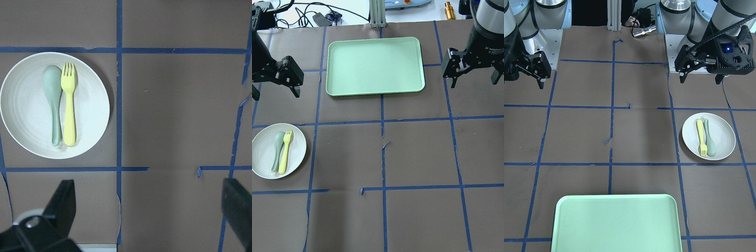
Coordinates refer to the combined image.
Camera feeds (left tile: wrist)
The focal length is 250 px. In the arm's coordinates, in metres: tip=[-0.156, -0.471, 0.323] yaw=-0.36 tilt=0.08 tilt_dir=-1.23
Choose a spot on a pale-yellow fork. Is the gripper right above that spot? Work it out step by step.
Pale-yellow fork: at (68, 105)
Where the gripper would land: (131, 100)
Error right in the image: about -0.117 m
Error up in the image: about -0.004 m
Image right, in the arm's axes = (cos(yaw), sin(yaw)) = (cos(-0.36), sin(-0.36)) = (0.936, -0.352)
Image up, in the arm's axes = (-sin(yaw), cos(yaw)) = (0.352, 0.936)
Move = error right * image right + error up * image up = -0.117 * (0.936, -0.352) + (-0.004) * (0.352, 0.936) = (-0.111, 0.037) m
Goal = tip + move = (-0.156, -0.471) + (-0.111, 0.037) = (-0.267, -0.434) m
Length of the move = sqrt((-0.111)^2 + 0.037^2) = 0.117 m
Lined up (within 0.02 m)? 0.117 >= 0.02, so no
